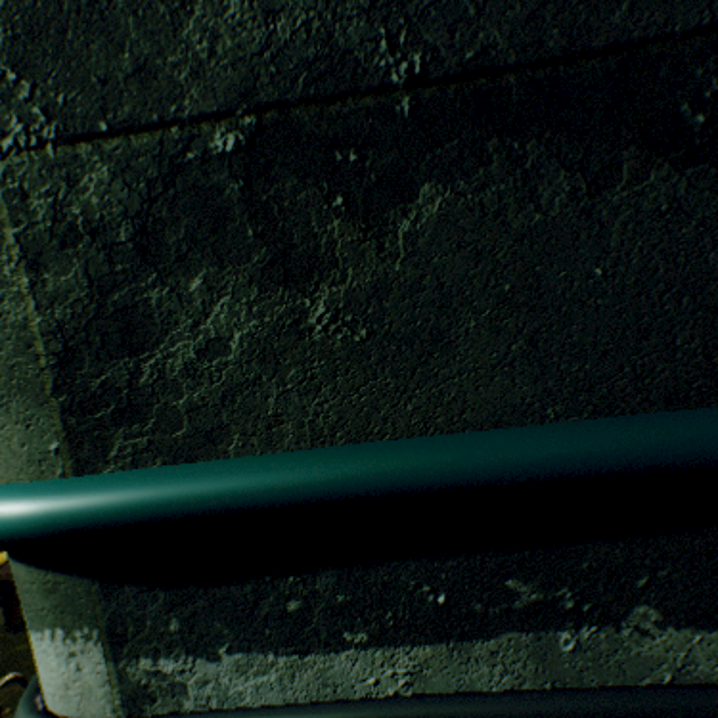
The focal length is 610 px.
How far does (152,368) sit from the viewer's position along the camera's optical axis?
110cm

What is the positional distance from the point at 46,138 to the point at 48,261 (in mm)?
199

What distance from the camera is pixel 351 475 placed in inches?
39.2

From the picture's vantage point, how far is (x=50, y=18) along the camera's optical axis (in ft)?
3.19

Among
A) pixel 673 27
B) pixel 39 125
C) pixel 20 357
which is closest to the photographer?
pixel 673 27

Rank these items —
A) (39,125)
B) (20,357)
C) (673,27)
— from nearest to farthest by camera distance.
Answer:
(673,27) → (39,125) → (20,357)

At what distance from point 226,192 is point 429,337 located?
42 cm

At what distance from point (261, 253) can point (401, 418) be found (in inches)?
14.9

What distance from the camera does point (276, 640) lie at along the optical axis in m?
1.15

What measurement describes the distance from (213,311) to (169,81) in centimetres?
37

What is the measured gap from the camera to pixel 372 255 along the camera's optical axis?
1057 mm

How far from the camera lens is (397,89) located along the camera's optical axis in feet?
3.27

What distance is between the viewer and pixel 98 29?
98 cm

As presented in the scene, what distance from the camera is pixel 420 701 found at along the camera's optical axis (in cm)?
111

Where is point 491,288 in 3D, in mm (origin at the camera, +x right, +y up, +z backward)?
(223, 116, -1059)

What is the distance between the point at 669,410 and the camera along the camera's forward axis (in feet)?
3.46

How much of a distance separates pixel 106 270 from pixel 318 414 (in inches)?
17.7

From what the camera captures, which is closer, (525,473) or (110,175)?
(525,473)

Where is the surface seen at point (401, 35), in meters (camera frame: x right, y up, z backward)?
(0.06, 0.49, -0.98)

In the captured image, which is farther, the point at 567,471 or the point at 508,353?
the point at 508,353

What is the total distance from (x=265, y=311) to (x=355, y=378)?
7.8 inches

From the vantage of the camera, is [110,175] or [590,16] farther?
[110,175]

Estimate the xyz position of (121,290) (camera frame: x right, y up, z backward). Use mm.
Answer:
(-419, 117, -1081)
